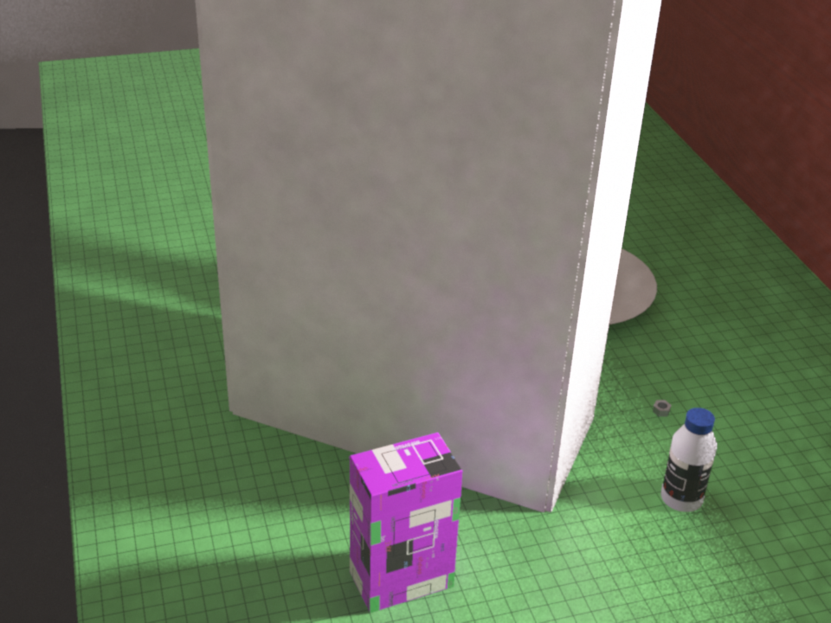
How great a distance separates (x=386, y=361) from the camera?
1.266 m

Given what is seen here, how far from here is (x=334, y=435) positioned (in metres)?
1.363

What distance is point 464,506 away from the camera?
4.268ft

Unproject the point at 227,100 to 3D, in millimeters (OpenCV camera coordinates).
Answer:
(-187, -209, 1158)

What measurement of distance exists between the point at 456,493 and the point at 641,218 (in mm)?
816

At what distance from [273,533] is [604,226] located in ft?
1.582

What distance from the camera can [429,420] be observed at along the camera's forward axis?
1288 millimetres

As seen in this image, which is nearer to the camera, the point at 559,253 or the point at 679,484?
the point at 559,253

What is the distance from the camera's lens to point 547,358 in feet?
3.860

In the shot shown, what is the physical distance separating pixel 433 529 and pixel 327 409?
0.255m

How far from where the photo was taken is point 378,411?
4.306 ft

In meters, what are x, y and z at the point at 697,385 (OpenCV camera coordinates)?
(0.358, 0.094, 1.485)

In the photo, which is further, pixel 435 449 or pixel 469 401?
pixel 469 401

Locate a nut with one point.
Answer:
(661, 408)

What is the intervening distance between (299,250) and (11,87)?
9.498 ft

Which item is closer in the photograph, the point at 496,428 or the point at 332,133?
the point at 332,133

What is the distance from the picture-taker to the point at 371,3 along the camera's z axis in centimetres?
103.5

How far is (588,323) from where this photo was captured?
120.1cm
